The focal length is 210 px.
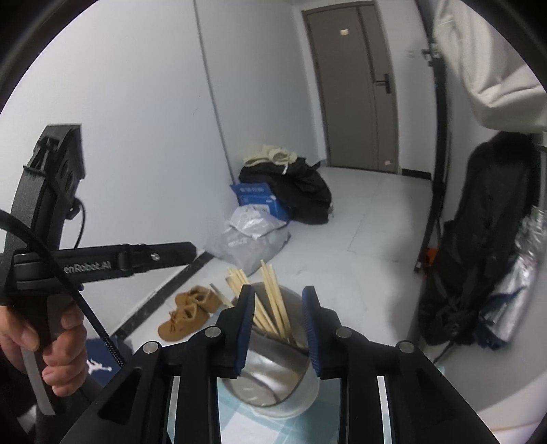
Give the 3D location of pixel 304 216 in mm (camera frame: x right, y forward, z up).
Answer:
(161, 1345, 131)

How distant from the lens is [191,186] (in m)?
1.06

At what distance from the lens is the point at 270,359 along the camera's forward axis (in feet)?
0.68

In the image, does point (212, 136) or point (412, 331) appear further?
point (212, 136)

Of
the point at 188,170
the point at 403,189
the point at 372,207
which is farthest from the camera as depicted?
the point at 403,189

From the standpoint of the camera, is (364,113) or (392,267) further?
(364,113)

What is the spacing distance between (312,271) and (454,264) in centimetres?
81.7

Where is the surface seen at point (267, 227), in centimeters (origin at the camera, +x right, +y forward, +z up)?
(-6.9, 119.1, 5.3)

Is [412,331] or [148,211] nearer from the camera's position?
[412,331]

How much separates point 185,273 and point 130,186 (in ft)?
1.89

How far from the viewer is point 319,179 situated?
1235mm

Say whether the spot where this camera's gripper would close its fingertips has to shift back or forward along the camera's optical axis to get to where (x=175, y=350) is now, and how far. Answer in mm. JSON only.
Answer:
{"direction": "back", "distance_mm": 65}

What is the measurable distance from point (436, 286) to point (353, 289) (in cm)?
61.8

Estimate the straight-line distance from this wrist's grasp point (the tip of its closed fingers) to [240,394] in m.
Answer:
0.15

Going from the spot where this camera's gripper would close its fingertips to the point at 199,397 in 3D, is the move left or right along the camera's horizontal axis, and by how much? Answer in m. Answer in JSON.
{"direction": "left", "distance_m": 0.024}

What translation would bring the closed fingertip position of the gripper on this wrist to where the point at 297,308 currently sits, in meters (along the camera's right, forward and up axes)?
(0.017, 0.070, -0.034)

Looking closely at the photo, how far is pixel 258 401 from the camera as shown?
0.17 metres

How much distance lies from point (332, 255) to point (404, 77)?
6.162 ft

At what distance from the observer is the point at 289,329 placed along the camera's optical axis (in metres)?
0.20

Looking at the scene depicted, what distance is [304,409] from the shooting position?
21.8cm

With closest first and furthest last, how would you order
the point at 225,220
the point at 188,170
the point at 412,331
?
1. the point at 412,331
2. the point at 188,170
3. the point at 225,220

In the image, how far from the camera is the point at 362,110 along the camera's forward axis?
1.80 m

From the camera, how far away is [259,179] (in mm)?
1199

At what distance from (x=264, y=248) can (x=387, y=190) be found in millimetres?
1273

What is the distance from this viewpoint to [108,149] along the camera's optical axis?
2.040ft

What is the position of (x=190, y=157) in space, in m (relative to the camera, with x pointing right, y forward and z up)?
(-0.479, 1.005, 0.426)

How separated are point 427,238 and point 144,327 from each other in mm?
1431
